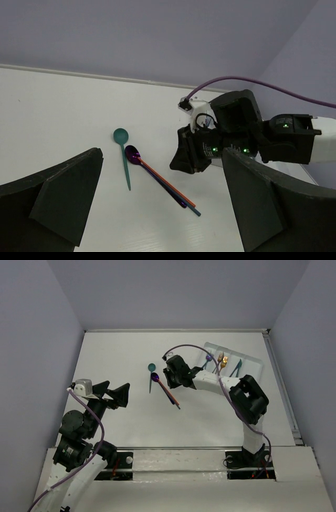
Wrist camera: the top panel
> Length of the straight line joining point (98,117) and the utensils near (168,181)? No need to be exact. Tell me briefly.
roughly 26 centimeters
> Tell me the distance from the viewpoint to the utensils near (168,181). No need to be exact. Answer in a sentence.
The utensils near (168,181) sit about 51 centimeters away.
> Of the two, point (28,156) and point (98,117), which one is farther back? Answer in a sentence.
The farther one is point (98,117).
> Tell me the distance from the viewpoint to point (19,184). No need to be exact. Answer in a sentence.
Point (19,184) sits about 8 centimeters away.
> Distance of point (108,59) from the lens? No need to be exact. Tell me briefly.
Close to 71 centimeters.
> Of point (69,55) and point (266,63), which one is farther from the camera? Tell me briefly.
Probably point (266,63).
> distance camera point (171,167)
No need to be exact. Tell me briefly.
Around 48 centimeters.
